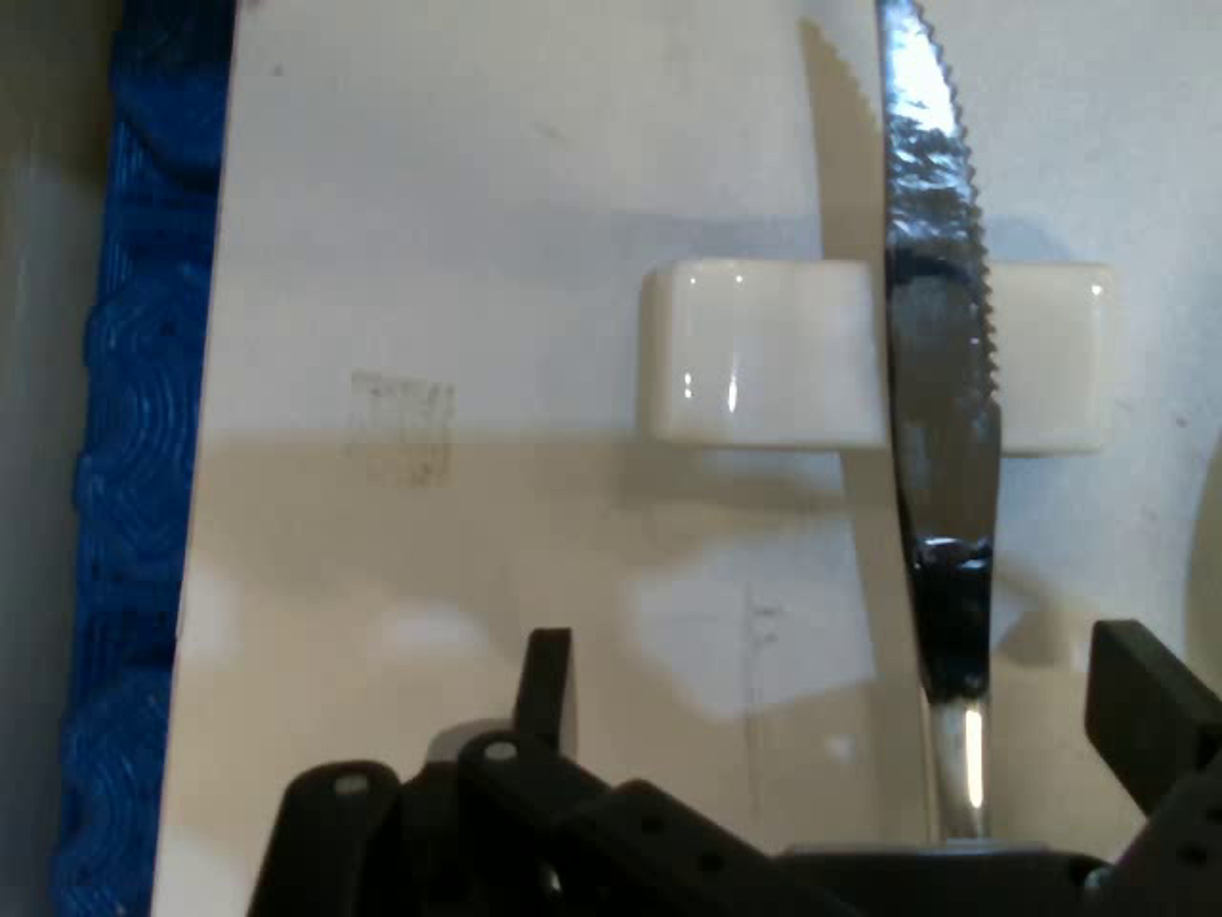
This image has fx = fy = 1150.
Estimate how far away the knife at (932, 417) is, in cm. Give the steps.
Actual size ≈ 1.8 cm
Opposite edges: (889, 421), (1000, 412)
Size in the image = √((1000 − 889)² + (421 − 412)²) = 111 px
Depth = focal length × actual size ÷ size in the image = 1150 × 1.8 ÷ 111 = 18.6 cm
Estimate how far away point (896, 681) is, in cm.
21.2
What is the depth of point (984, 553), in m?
0.19
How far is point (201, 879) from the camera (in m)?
0.22
